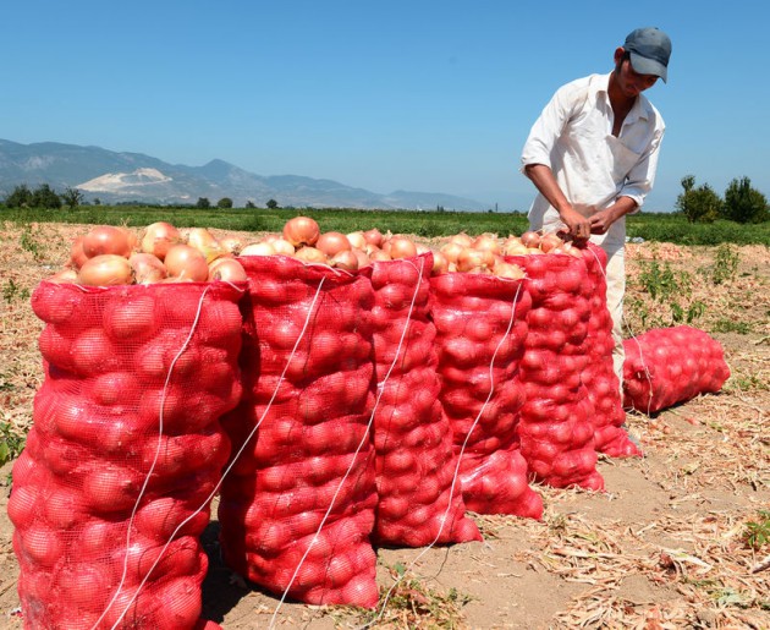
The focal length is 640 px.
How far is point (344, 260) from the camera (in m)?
2.432
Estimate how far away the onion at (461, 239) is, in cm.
359.1
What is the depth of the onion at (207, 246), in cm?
251.4
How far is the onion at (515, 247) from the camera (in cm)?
366.4
